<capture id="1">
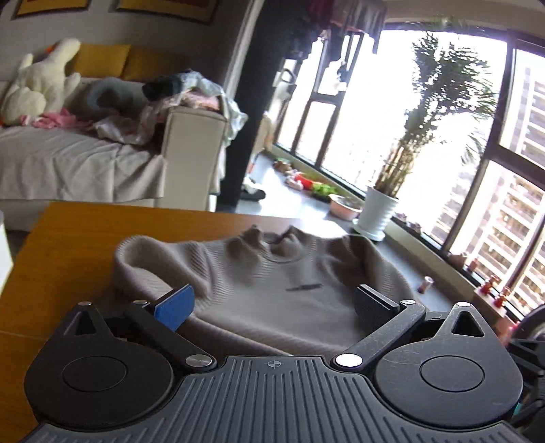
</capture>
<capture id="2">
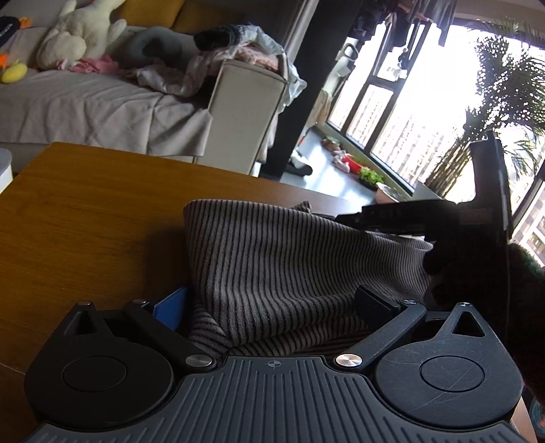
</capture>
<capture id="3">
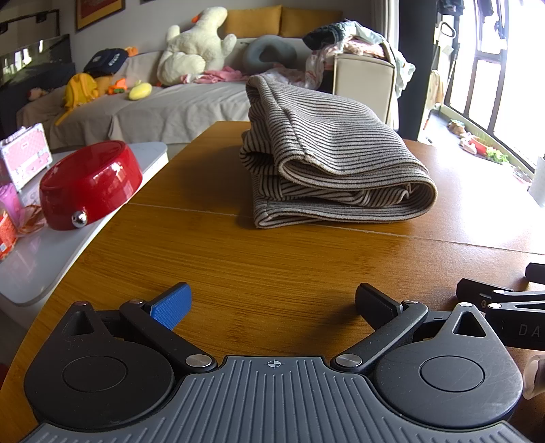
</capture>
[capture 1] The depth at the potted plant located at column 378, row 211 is 6 feet.
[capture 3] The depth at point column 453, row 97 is 9 feet.
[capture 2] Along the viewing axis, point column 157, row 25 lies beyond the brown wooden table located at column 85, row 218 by 3 feet.
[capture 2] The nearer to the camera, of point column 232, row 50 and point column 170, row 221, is point column 170, row 221.
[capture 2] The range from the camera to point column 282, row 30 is 3 feet.
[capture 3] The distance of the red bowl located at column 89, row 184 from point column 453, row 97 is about 14 feet.
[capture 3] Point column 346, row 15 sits 4 feet from the camera.
